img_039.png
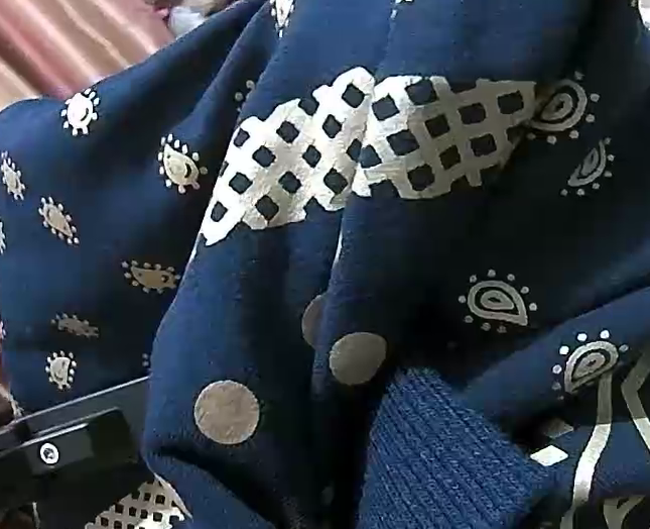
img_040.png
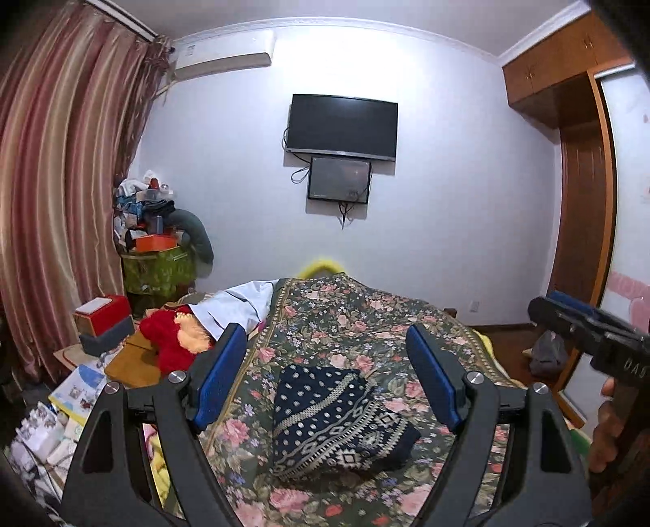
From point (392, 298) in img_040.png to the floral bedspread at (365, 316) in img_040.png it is 17.5 cm.
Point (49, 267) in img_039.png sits 13.0 cm from the camera.
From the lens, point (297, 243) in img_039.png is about 8.4 cm away.
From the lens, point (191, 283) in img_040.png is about 172.3 cm away.
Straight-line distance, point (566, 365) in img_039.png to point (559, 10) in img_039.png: 4.7 cm.
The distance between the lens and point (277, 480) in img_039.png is 8.0 cm.
